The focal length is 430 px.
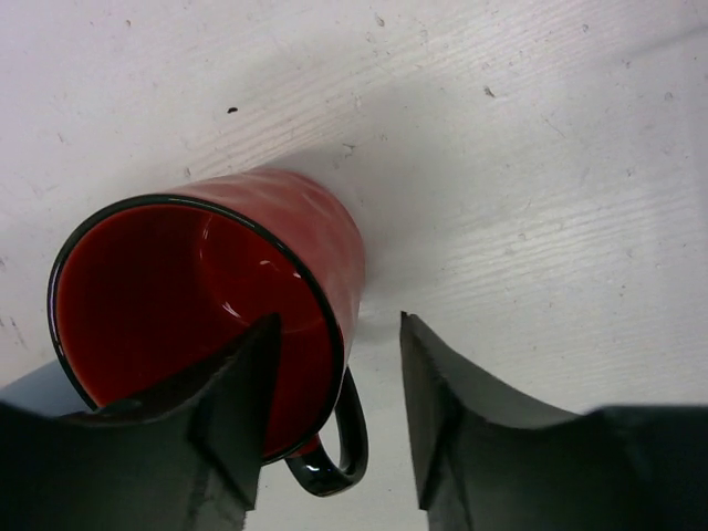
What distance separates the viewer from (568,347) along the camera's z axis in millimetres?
198

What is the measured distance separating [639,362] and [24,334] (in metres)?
0.32

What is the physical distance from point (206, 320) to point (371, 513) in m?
0.15

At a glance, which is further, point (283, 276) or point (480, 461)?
point (283, 276)

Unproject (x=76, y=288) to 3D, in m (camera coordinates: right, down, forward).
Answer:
(-0.086, 0.006, 0.129)

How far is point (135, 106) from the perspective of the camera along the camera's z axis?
187 millimetres

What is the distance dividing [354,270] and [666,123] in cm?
13.1

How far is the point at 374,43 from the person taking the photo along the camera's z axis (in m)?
0.17

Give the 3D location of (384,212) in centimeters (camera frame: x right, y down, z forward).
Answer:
(1.0, -2.4, 18.8)

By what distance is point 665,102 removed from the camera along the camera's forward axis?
0.16 meters

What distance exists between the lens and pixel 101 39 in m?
0.18

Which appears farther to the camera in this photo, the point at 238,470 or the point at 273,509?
the point at 273,509

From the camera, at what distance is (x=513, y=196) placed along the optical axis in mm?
179

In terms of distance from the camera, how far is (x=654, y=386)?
0.654ft

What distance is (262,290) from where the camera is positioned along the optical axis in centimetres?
20.4

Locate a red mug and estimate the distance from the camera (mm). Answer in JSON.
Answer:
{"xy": [315, 227], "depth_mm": 139}

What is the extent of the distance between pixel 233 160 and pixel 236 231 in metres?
0.03

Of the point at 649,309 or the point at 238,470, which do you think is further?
the point at 649,309
